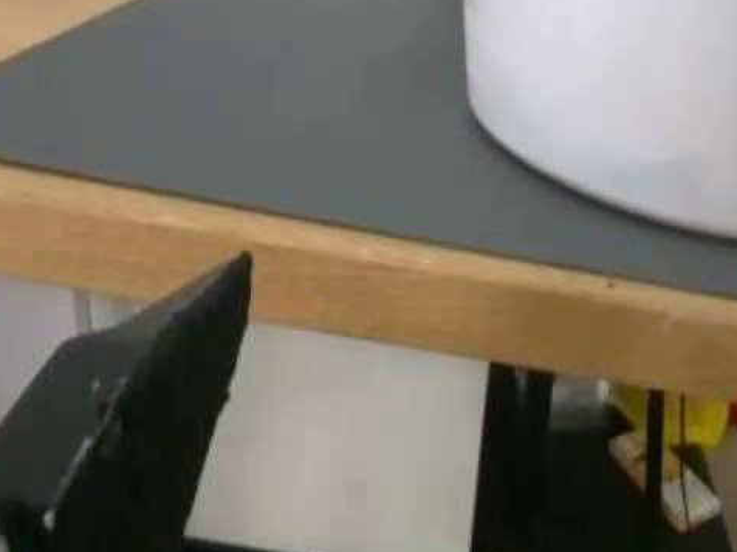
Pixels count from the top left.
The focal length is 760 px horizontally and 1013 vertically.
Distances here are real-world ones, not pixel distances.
The segment joining pixel (429, 390) and pixel (257, 504) has a length of 31 cm.
distance from pixel (431, 152) to pixel (448, 279) is roughly 8 cm
Measured from the camera, pixel (429, 390) is 105 cm away.
Taking depth into account, pixel (254, 220) and pixel (44, 481) are 19 cm apart.
Pixel (257, 504) has a depth from the camera of 117 cm.
The range from the camera to pixel (44, 481) is 8 cm.
Along the camera's viewing axis, pixel (254, 220) is 27 cm out.
Comparing pixel (431, 152) and pixel (448, 279), the more distant object is pixel (431, 152).
